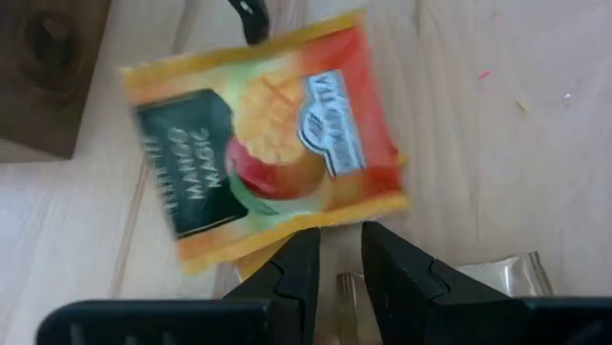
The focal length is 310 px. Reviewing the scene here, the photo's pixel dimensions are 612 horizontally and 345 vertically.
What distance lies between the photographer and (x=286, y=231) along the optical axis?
0.322 ft

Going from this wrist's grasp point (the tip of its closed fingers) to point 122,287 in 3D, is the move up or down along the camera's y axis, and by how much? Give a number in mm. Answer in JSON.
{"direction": "down", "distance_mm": 27}

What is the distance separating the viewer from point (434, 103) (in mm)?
119

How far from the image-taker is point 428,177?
112mm

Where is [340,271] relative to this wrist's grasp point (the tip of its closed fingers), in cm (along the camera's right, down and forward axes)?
(0.1, 1.5, -0.1)

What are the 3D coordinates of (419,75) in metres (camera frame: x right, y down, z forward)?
(0.044, -0.040, 0.124)

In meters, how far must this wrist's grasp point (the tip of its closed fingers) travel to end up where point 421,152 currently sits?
0.042

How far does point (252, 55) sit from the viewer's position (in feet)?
0.327

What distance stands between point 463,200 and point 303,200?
0.056m

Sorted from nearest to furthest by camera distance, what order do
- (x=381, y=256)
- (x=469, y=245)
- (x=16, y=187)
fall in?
(x=381, y=256)
(x=469, y=245)
(x=16, y=187)

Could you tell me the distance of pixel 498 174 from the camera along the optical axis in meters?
0.107

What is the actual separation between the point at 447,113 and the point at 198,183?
0.305 feet

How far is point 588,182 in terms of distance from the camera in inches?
3.98

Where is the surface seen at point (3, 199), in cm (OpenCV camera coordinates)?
(-15.2, 1.2, 15.3)

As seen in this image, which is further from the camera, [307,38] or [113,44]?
[113,44]

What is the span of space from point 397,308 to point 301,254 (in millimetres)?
26

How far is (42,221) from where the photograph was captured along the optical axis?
0.473 feet

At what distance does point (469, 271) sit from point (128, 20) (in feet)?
0.665

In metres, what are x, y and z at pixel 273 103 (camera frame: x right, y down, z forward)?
(-0.011, -0.023, 0.099)

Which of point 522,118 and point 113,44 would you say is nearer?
point 522,118

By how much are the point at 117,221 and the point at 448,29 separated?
0.163 metres

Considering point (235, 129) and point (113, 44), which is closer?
point (235, 129)

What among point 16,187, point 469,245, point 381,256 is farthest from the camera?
point 16,187

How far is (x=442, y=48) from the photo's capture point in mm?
125

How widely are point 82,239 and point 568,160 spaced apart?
0.639 feet

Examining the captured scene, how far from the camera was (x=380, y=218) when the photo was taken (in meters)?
0.112

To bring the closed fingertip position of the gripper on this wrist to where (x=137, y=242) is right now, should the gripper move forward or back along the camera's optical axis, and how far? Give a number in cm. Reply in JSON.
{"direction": "forward", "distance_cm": 2.1}
